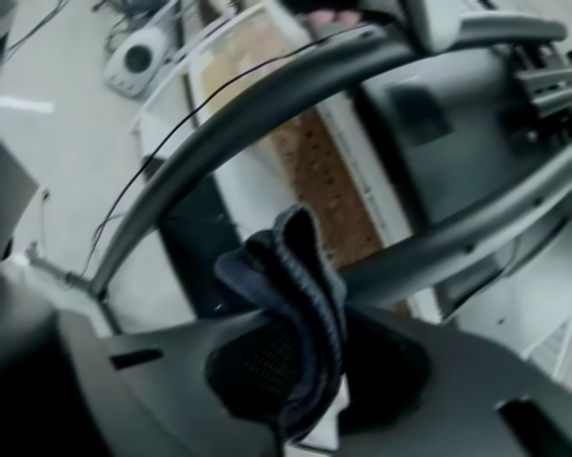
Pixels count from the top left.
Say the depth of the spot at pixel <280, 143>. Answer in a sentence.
The depth of the spot at pixel <280, 143> is 117.2 cm.
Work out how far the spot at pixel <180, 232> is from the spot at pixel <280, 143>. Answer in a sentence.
A straight line from the spot at pixel <180, 232> to the spot at pixel <280, 143> would be 105.2 cm long.
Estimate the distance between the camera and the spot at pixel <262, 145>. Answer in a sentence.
Looking through the camera, the spot at pixel <262, 145> is about 97.8 cm away.
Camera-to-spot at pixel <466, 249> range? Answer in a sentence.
The picture puts the spot at pixel <466, 249> at a depth of 9.4 cm.
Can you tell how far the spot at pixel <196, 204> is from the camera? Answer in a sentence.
The spot at pixel <196, 204> sits 39.7 cm from the camera.
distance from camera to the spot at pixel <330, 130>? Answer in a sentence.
Looking through the camera, the spot at pixel <330, 130> is about 97.4 cm away.
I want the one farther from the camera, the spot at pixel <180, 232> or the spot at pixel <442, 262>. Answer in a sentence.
Of the spot at pixel <180, 232> and the spot at pixel <442, 262>, the more distant from the viewpoint is the spot at pixel <180, 232>.
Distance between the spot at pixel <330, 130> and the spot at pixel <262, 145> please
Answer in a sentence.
The direct distance between the spot at pixel <330, 130> and the spot at pixel <262, 145> works out to 42.6 cm.
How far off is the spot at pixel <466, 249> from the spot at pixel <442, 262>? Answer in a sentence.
distance from the spot at pixel <442, 262> to the spot at pixel <466, 249> is roughly 2.7 cm
